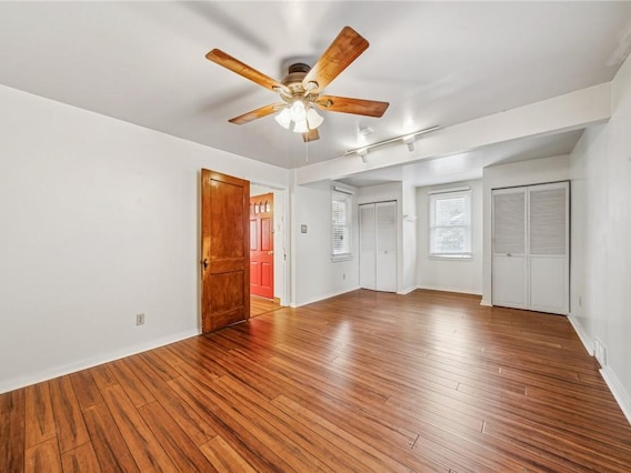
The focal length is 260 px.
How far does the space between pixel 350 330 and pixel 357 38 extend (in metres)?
3.15

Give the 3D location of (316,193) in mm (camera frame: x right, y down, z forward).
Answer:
(-9, -848, 5116)

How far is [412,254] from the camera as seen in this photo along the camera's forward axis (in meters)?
6.12

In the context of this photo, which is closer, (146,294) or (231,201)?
(146,294)

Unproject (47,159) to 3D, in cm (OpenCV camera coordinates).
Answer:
(-247, -71, 228)

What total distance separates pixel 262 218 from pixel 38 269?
3.38 meters

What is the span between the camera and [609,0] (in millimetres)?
1452

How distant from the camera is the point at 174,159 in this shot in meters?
3.17

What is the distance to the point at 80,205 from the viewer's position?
246cm

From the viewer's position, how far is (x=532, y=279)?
4370 mm

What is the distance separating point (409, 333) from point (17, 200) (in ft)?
14.0

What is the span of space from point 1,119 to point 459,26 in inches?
140

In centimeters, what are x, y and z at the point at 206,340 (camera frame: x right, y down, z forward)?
(-137, 129, 314)

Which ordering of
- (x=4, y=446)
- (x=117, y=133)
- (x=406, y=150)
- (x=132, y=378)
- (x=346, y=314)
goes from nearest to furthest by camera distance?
1. (x=4, y=446)
2. (x=132, y=378)
3. (x=117, y=133)
4. (x=406, y=150)
5. (x=346, y=314)

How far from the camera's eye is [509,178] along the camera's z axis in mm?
4534

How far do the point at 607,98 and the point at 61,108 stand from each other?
4842 millimetres

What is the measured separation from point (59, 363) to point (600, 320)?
16.6 feet

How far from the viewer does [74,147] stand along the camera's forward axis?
2.43 m

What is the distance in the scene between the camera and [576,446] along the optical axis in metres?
1.56

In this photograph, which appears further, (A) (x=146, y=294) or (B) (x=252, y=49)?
(A) (x=146, y=294)

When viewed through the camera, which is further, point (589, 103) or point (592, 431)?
point (589, 103)

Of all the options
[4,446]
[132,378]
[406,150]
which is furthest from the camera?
[406,150]

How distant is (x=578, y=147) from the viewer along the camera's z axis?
3489mm
